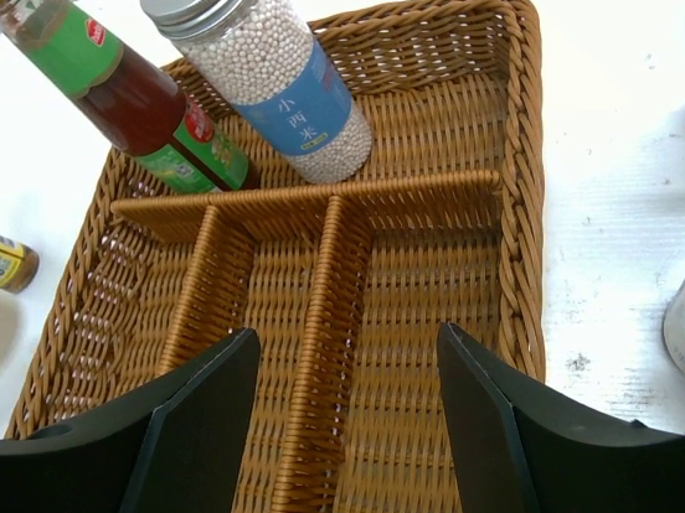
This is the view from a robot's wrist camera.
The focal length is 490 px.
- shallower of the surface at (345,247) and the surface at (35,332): the surface at (345,247)
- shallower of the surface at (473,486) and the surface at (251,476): the surface at (473,486)
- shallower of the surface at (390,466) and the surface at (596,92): the surface at (390,466)
